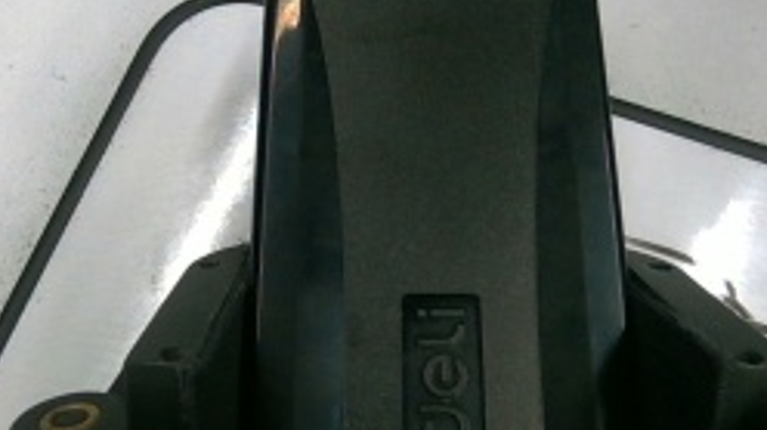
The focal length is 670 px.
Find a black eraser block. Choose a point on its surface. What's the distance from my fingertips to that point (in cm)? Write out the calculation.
Where the fingertips would meet: at (425, 298), depth ≈ 11.4 cm
Black eraser block: at (431, 301), depth ≈ 8.0 cm
Forward = object depth − fingertip depth = 8.0 − 11.4 = -3.4 cm
Right of the fingertips ≈ -0.2 cm
Down from the fingertips ≈ -0.2 cm
Distance = √(forward² + right² + down²) = √((-3.4)² + (-0.2)² + (-0.2)²) = 3.4 cm
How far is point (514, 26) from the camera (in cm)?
8.9
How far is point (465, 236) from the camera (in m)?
0.082
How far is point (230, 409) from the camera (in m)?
0.075
